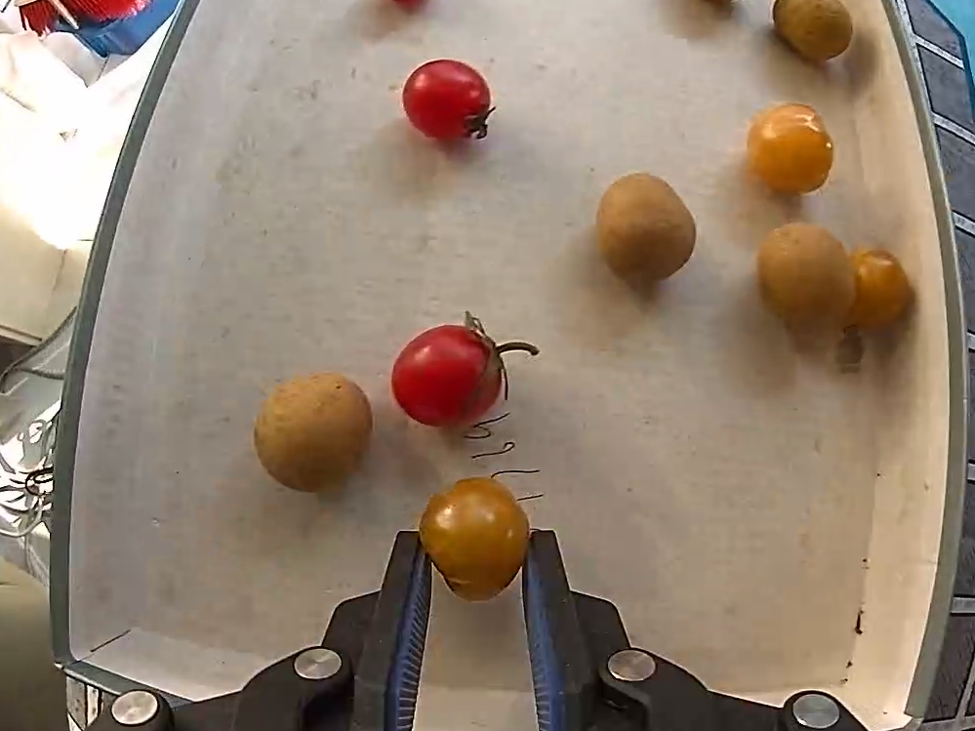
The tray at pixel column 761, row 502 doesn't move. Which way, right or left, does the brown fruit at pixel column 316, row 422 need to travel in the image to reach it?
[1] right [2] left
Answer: 1
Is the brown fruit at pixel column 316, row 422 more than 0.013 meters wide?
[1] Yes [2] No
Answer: 1
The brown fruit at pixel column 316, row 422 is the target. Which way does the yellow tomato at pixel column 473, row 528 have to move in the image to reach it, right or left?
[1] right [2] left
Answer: 2
